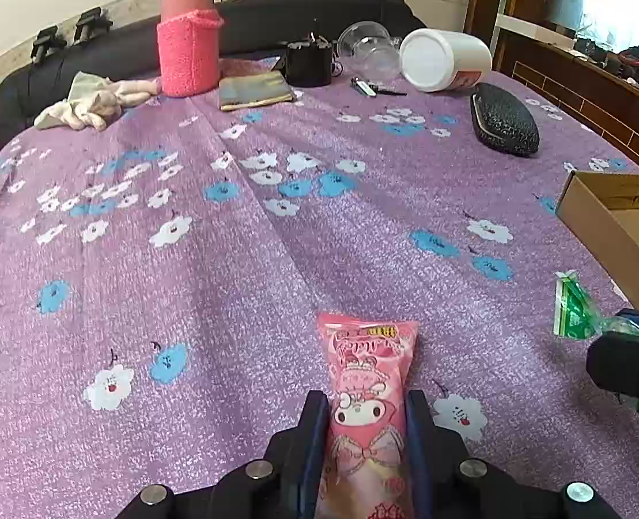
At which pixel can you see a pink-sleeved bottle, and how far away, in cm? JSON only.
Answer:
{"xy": [187, 36], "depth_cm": 34.7}

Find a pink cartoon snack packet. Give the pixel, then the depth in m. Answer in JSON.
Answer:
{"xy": [368, 415], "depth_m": 0.103}

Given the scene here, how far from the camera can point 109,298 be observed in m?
0.166

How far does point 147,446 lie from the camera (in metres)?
0.113

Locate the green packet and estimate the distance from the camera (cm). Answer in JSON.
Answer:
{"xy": [573, 307], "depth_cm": 9.4}

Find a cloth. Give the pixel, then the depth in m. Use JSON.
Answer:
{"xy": [92, 104], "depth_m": 0.342}

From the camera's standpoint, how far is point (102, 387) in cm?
13.0

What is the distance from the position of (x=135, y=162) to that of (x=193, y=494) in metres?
0.282

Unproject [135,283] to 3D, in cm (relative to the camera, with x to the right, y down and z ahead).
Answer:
(-10.0, 1.0, 17.4)

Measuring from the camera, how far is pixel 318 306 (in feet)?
0.519

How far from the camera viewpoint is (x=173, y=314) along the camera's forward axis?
0.158 meters

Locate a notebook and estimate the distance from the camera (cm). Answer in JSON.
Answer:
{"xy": [254, 93], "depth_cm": 37.0}

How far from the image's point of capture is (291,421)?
4.78 inches

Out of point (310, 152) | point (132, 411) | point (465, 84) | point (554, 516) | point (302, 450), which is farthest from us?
point (465, 84)

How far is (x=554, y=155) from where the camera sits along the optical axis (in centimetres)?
29.4

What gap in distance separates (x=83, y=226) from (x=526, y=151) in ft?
1.202

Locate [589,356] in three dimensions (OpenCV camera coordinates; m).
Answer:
(0.082, 0.027, 0.082)

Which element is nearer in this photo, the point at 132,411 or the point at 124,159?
the point at 132,411

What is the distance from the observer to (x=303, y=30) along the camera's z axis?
116.7 cm

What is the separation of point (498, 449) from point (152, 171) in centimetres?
29.1

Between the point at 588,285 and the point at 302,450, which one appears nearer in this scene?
the point at 302,450

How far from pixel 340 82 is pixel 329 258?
1.105ft

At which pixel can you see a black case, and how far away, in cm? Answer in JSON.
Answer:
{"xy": [503, 119], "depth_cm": 27.5}
